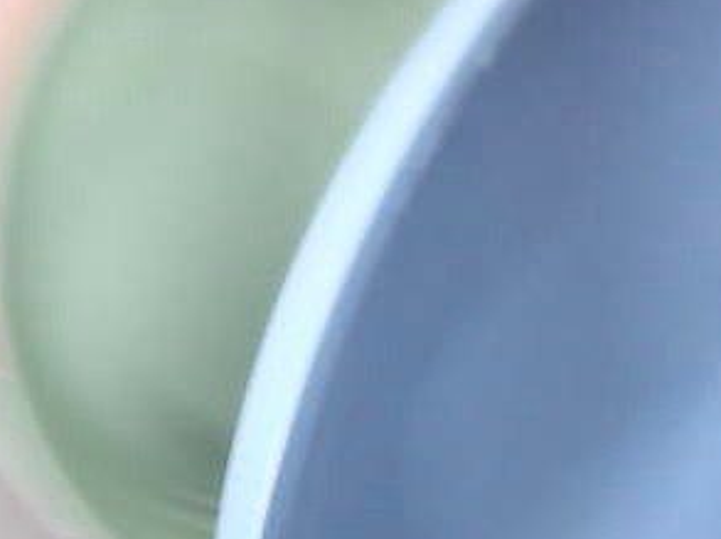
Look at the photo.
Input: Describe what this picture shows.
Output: It is a blurry close-up of a smooth blue object with a pale, curved rim, in front of a rounded green object on the left.
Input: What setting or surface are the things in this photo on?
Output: The view is too close and blurry to tell what the setting or surface is.
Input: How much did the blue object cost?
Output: The photo can't show its price.
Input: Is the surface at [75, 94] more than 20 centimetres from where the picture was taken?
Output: Yes.
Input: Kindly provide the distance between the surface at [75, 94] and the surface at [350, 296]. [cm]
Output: distance from the surface at [75, 94] to the surface at [350, 296] is roughly 17 centimetres
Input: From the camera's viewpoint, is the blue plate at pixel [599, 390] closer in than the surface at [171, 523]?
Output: Yes.
